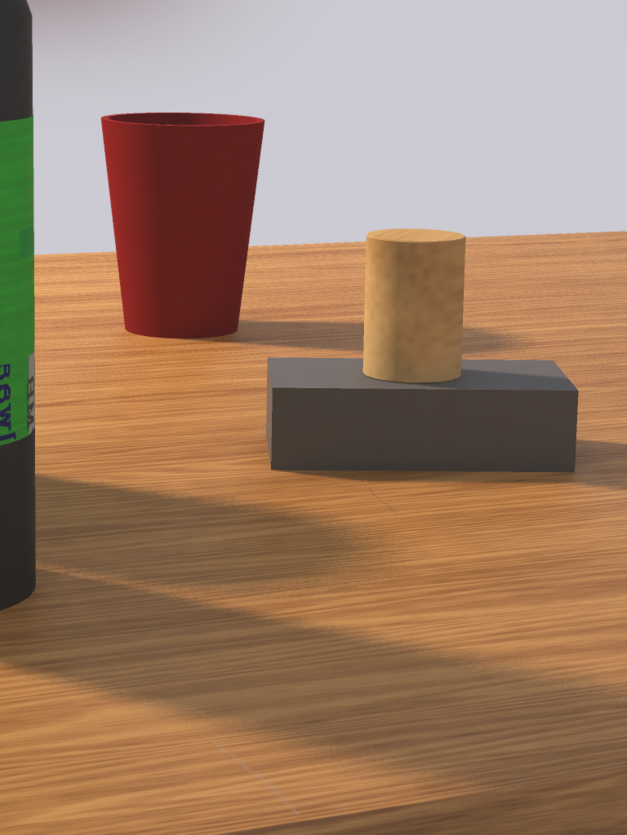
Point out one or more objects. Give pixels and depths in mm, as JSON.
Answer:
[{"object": "cylinder", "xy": [414, 305], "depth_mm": 669}, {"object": "block", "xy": [420, 418], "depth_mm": 669}]

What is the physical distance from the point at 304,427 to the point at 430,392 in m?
0.039

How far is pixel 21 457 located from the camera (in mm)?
526

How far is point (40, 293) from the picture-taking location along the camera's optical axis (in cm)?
98.7

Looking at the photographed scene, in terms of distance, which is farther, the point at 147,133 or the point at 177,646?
the point at 147,133

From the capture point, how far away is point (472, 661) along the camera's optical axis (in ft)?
1.626

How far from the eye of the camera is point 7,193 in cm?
50.8

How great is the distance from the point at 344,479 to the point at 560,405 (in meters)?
0.069

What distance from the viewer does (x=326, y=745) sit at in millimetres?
442

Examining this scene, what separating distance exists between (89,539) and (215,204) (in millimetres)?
305

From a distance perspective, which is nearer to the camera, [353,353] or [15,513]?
[15,513]

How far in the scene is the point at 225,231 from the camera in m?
0.877

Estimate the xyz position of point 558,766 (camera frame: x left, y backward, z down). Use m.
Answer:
(-0.048, -0.434, 0.068)

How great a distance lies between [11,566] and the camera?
52.7cm

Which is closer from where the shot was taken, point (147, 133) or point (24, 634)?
point (24, 634)

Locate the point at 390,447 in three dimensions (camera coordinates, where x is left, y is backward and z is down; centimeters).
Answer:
(-2.3, -67.0, 0.9)

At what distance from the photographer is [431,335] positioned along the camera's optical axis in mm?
672

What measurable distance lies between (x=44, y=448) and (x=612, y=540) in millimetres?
190
